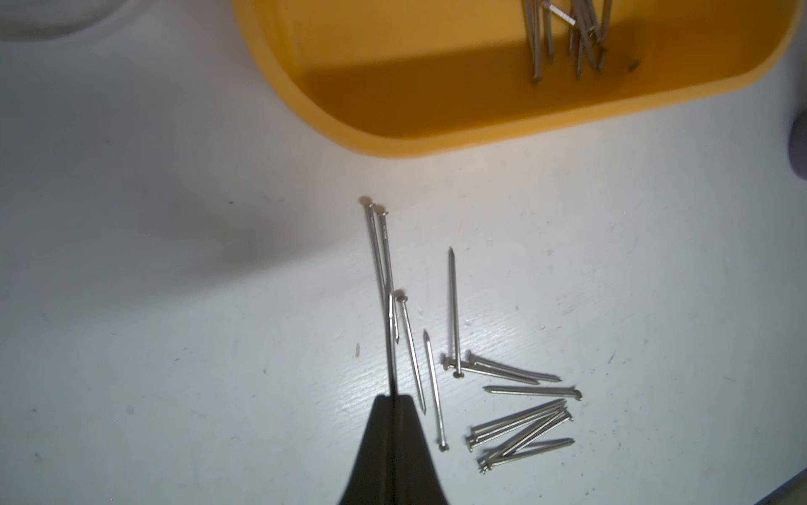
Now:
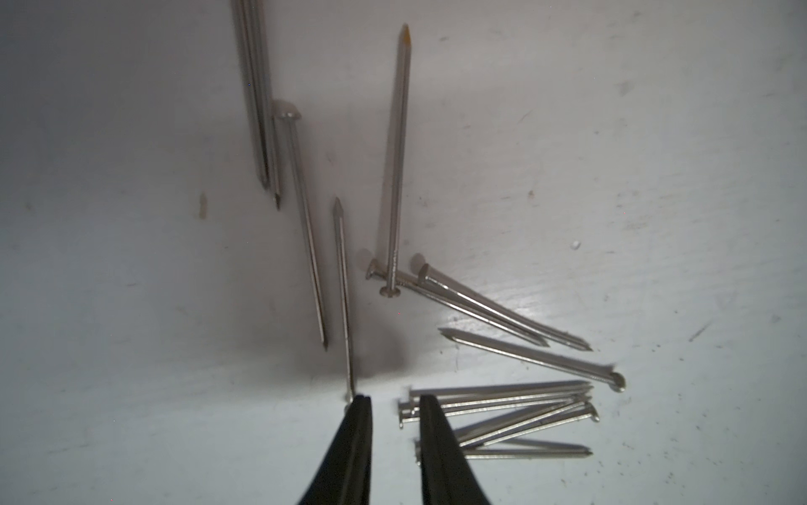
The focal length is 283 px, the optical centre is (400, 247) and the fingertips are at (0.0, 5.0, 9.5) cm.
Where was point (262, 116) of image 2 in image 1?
[389, 299]
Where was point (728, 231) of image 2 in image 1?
[611, 304]
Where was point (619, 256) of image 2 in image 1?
[564, 328]
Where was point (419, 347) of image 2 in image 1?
[473, 401]
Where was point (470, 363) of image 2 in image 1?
[501, 403]
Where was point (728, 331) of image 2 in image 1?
[625, 353]
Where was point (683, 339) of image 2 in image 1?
[605, 363]
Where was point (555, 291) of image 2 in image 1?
[537, 353]
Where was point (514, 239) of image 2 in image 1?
[512, 331]
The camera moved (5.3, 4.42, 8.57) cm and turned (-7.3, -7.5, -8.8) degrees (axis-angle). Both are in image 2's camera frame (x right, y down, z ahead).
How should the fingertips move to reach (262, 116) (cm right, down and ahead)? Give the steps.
Same point in image 1: (389, 299)
Lens distortion: small
Without the rotation = (389, 299) rotated by (7.3, 7.5, 8.8) degrees = (421, 263)
Parallax in x = 421 - 262 = 159 px
Pixels from centre = 421 - 400 = 21 px
Depth = (focal length × move right - pixels from centre × move ahead) / parallax = (283 × 5.3 - 21 × 8.57) / 159 = (1499.9 - 179.97) / 159 = 1319.93 / 159 = 8.3 cm
Right of the camera ≈ -4.0 cm
Down from the camera ≈ -3.6 cm
From the fingertips = (right, down, depth) - fingertips = (-4.0, -3.6, 8.3) - (0.0, 5.0, 9.5) = (-4.0, -8.6, -1.2) cm
Would closing now pinch that exact spot? no
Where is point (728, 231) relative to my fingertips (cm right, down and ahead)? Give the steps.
Same point in image 1: (611, 304)
Lens distortion: small, but non-square pixels can throw off triangulation
Depth ≈ 10.3 cm
Right of the camera = (x - centre x) × depth / focal length = (728 - 400) × 10.3 / 283 = 11.9 cm
Down from the camera = (y - centre y) × depth / focal length = (231 - 247) × 10.3 / 283 = -0.6 cm
From the fingertips = (right, down, depth) - fingertips = (11.9, -0.6, 10.3) - (0.0, 5.0, 9.5) = (11.9, -5.6, 0.8) cm
Would closing now pinch that exact spot? no
